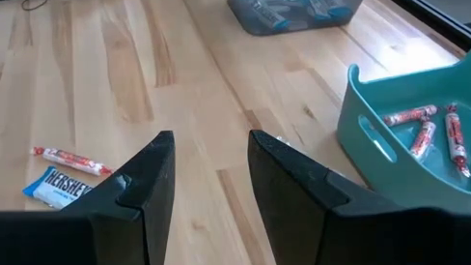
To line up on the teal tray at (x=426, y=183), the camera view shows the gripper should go down.
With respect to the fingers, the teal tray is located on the right.
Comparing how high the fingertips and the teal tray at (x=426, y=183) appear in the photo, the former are higher.
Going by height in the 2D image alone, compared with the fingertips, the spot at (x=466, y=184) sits lower.
